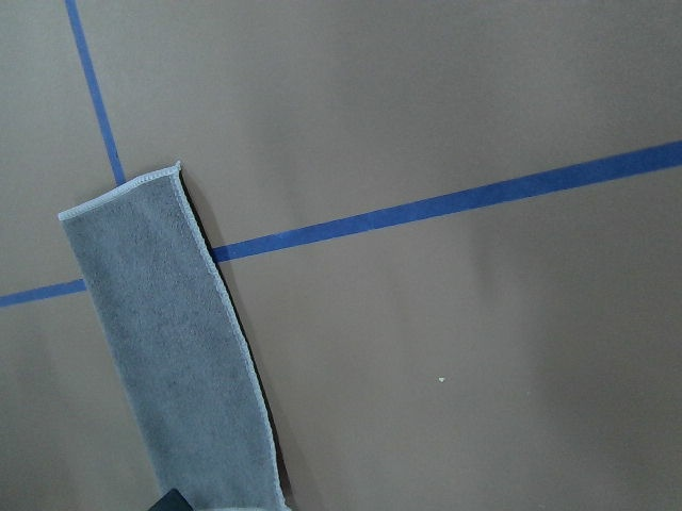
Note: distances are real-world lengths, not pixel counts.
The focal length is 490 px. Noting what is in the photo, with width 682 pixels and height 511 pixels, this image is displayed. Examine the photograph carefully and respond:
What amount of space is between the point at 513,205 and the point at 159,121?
23.4 cm

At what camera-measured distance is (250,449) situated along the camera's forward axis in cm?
34.6

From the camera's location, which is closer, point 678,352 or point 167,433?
point 678,352

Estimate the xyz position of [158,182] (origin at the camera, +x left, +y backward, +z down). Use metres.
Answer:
(0.125, -0.337, -0.049)

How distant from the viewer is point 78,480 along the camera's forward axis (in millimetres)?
459

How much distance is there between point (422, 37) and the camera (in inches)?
9.54

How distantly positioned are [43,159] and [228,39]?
205 millimetres

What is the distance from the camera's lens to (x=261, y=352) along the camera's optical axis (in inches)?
12.88

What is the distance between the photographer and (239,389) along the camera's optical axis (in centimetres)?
34.0

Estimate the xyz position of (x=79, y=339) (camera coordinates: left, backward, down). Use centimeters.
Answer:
(22.1, -41.4, 7.2)

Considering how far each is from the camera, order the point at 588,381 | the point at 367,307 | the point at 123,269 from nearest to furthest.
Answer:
the point at 588,381, the point at 367,307, the point at 123,269

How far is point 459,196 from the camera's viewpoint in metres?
0.249

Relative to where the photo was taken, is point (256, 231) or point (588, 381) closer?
point (588, 381)

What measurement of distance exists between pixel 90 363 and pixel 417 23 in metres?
0.367

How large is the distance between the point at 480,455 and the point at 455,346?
6.3cm

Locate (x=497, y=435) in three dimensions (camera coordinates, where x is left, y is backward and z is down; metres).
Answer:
(-0.084, -0.265, 0.098)

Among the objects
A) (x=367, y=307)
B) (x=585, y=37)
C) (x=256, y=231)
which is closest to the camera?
(x=585, y=37)

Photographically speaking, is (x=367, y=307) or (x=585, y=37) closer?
(x=585, y=37)

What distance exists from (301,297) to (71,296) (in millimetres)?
224

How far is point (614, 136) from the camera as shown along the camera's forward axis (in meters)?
0.214

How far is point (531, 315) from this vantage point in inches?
9.61

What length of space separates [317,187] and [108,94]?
17.9 centimetres

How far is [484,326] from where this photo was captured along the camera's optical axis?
0.839 ft
